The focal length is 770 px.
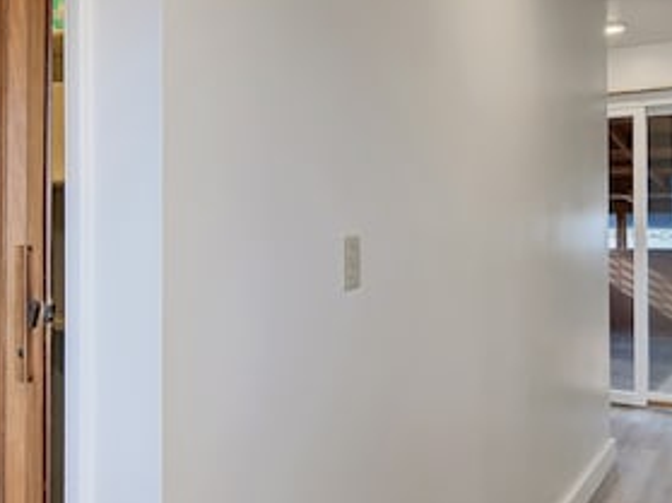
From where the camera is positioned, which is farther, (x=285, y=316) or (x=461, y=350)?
(x=461, y=350)

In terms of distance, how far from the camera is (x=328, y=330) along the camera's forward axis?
1602mm

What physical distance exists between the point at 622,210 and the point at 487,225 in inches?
131

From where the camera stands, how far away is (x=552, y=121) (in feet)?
10.4

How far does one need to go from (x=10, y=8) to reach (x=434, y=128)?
3.59ft

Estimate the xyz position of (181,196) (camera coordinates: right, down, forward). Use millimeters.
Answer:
(-239, -87, 1181)

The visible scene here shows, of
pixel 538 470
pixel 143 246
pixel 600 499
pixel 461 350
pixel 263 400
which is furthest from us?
pixel 600 499

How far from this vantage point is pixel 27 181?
1496mm

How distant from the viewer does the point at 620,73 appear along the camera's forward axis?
16.7 ft

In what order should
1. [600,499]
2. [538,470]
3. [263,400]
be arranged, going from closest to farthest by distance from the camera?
[263,400] → [538,470] → [600,499]

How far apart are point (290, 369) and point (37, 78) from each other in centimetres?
76

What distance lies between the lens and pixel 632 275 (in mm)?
5408

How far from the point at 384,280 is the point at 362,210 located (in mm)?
199

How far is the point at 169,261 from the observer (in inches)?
45.8

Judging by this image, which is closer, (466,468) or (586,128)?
(466,468)

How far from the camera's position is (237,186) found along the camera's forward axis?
131cm

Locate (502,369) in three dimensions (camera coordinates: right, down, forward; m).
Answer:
(0.55, 0.39, 2.60)

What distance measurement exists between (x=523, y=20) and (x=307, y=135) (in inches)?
62.9

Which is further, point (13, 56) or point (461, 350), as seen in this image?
point (461, 350)

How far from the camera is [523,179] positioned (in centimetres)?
281

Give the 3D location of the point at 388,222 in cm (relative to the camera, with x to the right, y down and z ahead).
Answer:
(12, -7, 184)

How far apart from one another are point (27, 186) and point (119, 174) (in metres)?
0.41

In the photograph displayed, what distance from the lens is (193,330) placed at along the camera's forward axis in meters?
1.22
